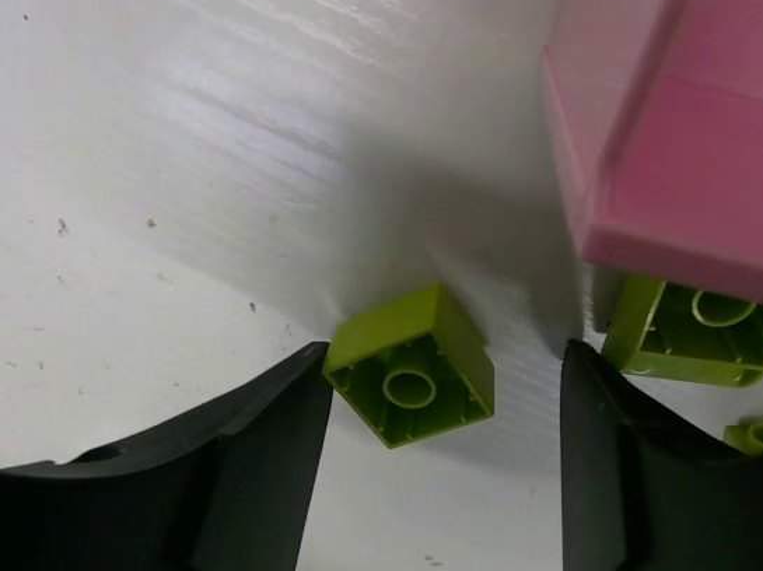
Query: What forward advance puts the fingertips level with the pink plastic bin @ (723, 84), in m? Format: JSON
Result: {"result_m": 0.019}
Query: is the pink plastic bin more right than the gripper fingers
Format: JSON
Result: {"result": true}
